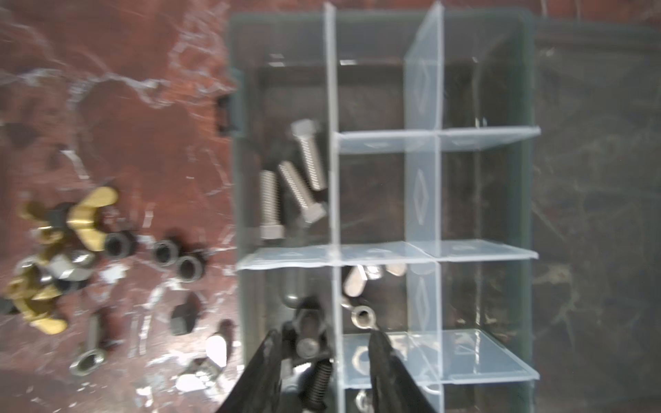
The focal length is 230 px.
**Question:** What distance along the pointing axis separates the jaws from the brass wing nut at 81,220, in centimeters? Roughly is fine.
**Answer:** 9

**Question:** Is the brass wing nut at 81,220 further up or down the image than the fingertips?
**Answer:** up

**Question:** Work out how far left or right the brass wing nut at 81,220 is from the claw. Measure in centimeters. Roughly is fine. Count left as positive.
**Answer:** 19

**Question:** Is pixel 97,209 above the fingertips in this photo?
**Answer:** yes

